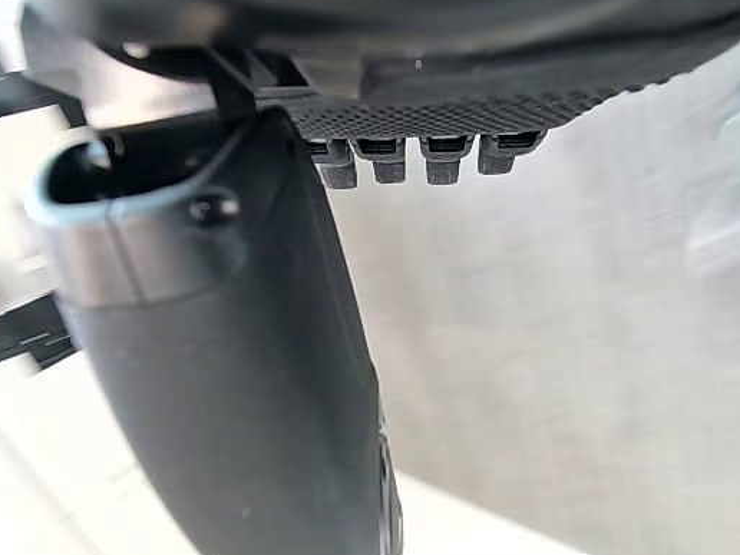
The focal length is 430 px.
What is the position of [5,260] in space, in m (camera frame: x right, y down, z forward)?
(-0.611, -0.030, 0.780)

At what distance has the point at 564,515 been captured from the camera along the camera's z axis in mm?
1016

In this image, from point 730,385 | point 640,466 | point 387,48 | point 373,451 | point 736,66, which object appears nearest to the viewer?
point 387,48

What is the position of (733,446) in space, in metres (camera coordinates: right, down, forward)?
(0.603, 0.282, 0.669)

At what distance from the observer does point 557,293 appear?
761mm

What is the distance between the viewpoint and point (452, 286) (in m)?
0.922

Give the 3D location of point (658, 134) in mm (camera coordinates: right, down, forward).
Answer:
(394, -196, 548)

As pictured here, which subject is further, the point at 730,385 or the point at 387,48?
the point at 730,385

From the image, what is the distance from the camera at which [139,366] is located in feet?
0.156

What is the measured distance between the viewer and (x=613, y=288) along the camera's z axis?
2.255ft

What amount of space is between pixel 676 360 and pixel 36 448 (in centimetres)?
137.6

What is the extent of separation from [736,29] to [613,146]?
0.651m

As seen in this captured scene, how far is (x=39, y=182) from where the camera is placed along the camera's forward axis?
4.8 cm

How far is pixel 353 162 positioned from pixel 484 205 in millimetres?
709

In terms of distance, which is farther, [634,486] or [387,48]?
[634,486]

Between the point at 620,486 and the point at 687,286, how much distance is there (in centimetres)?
49.5

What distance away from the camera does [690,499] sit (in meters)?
0.769

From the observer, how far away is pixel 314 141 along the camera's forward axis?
0.315 feet

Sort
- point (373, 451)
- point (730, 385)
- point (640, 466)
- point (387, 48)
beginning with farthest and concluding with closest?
point (640, 466)
point (730, 385)
point (373, 451)
point (387, 48)

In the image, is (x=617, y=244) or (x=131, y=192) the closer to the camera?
(x=131, y=192)

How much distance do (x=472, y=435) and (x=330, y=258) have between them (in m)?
1.151

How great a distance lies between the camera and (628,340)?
0.710 meters
